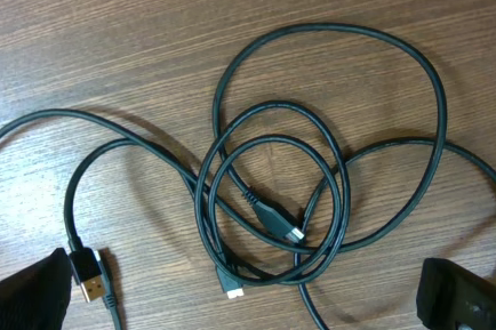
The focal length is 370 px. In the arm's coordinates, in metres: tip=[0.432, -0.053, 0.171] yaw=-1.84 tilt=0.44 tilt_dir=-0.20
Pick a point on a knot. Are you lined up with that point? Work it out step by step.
Knot: at (277, 186)
Going straight down, the gripper lands at: (259, 190)
Error right in the picture: about 0.013 m
Error up in the picture: about 0.002 m
Picture right, in the arm's axes = (cos(yaw), sin(yaw)) = (cos(-1.84), sin(-1.84)) = (-0.266, -0.964)
Picture up, in the arm's axes = (-sin(yaw), cos(yaw)) = (0.964, -0.266)
Move = error right * picture right + error up * picture up = 0.013 * (-0.266, -0.964) + 0.002 * (0.964, -0.266) = (-0.002, -0.013) m
Goal = tip + move = (0.432, -0.053) + (-0.002, -0.013) = (0.430, -0.066) m
Distance to move = sqrt((-0.002)^2 + (-0.013)^2) = 0.013 m
Lined up (within 0.02 m)? 0.013 < 0.02, so yes
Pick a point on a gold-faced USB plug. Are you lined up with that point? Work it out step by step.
Gold-faced USB plug: at (88, 273)
Going straight down, the gripper lands at: (259, 190)
Error right in the picture: about -0.126 m
Error up in the picture: about -0.062 m
Picture right, in the arm's axes = (cos(yaw), sin(yaw)) = (cos(-1.84), sin(-1.84)) = (-0.266, -0.964)
Picture up, in the arm's axes = (-sin(yaw), cos(yaw)) = (0.964, -0.266)
Move = error right * picture right + error up * picture up = -0.126 * (-0.266, -0.964) + (-0.062) * (0.964, -0.266) = (-0.026, 0.138) m
Goal = tip + move = (0.432, -0.053) + (-0.026, 0.138) = (0.406, 0.085) m
Distance to move = sqrt((-0.026)^2 + 0.138^2) = 0.140 m
Lined up (within 0.02 m)? 0.140 >= 0.02, so no
